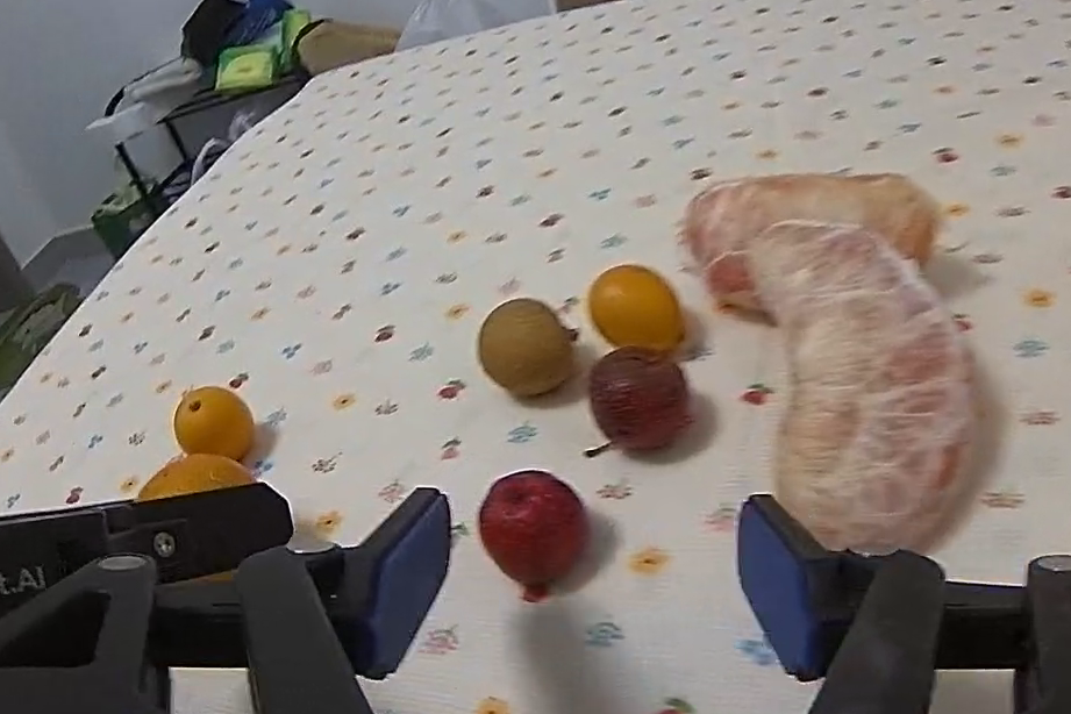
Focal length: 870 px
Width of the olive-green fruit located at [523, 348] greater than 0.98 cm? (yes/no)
yes
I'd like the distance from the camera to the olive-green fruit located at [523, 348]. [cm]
23 cm
